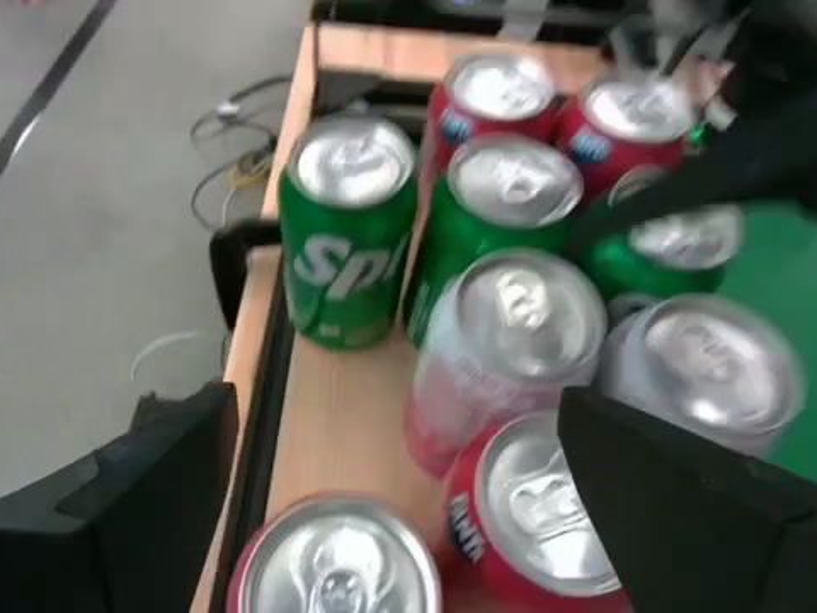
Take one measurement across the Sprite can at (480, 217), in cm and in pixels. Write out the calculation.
Real span ≈ 8.2 cm
Edge pixels: (414, 265), (566, 158)
Span in the image = √((566 − 414)² + (265 − 158)²) = 186 px
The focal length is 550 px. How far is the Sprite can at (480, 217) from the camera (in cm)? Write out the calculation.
Depth = focal length × real span / span in the image = 550 × 8.2 / 186 = 24.2 cm
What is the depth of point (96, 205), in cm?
153.0
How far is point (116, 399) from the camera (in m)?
1.221
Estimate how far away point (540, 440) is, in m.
0.173
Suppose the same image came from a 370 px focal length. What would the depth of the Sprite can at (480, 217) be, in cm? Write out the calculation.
Depth = focal length × real span / span in the image = 370 × 8.2 / 186 = 16.3 cm
